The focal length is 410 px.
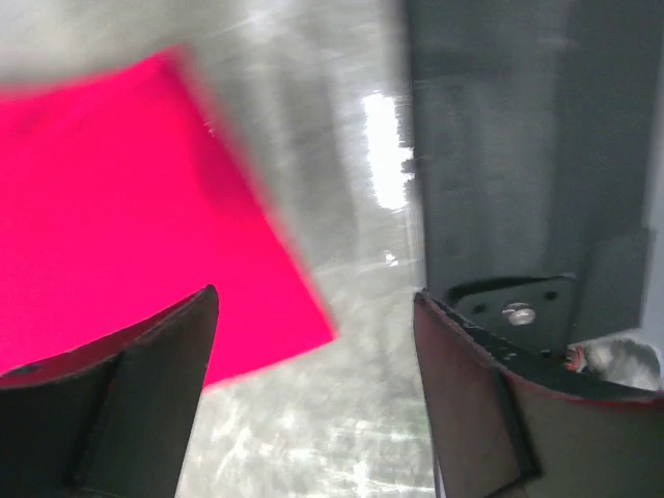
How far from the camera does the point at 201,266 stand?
0.680ft

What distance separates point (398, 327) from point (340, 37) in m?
0.151

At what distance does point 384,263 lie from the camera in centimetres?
21.5

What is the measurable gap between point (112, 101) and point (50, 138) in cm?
3.3

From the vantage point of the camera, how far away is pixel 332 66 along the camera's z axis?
0.576ft

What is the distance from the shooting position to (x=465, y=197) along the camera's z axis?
0.663 ft

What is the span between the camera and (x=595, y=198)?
8.13 inches

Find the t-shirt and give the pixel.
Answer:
(135, 227)

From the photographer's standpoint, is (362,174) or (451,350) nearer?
(451,350)

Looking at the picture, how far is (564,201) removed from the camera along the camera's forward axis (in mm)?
206

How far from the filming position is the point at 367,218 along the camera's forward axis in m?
0.205

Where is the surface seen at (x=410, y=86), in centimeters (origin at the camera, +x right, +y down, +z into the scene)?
(3.6, -7.4, 18.1)

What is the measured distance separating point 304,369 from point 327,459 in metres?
0.077

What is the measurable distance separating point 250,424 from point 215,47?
211 mm

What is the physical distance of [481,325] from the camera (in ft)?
0.741

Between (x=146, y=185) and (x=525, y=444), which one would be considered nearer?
(x=525, y=444)

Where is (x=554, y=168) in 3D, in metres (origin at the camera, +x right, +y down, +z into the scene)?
(0.110, -0.041, 0.198)

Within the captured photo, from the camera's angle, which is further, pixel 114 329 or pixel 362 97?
pixel 114 329
